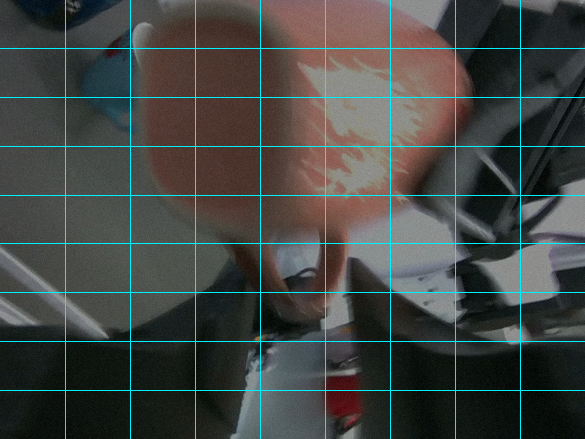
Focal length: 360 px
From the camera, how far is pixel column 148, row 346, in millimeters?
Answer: ~60 mm
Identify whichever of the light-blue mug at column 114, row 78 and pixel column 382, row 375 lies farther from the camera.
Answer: The light-blue mug at column 114, row 78
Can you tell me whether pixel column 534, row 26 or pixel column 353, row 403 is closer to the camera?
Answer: Pixel column 534, row 26
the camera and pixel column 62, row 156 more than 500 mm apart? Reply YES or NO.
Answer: NO
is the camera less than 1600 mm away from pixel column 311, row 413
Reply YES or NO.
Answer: YES
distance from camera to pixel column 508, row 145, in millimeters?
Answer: ~166 mm
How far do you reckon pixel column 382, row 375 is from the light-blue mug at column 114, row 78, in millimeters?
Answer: ~404 mm
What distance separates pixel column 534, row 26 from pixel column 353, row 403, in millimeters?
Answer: ~811 mm
